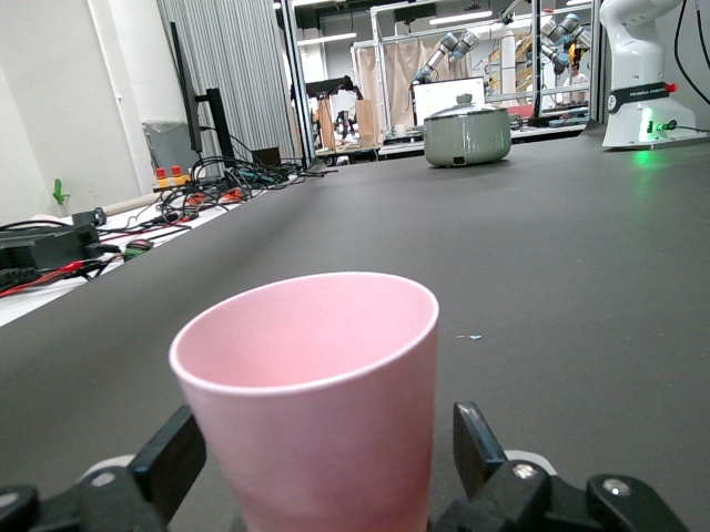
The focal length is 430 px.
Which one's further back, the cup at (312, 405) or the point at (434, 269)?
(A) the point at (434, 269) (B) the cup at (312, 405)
A
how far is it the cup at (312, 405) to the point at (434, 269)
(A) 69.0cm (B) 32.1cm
B
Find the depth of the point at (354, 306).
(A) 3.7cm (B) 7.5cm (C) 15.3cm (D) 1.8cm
C
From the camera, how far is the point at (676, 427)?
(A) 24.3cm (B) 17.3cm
B
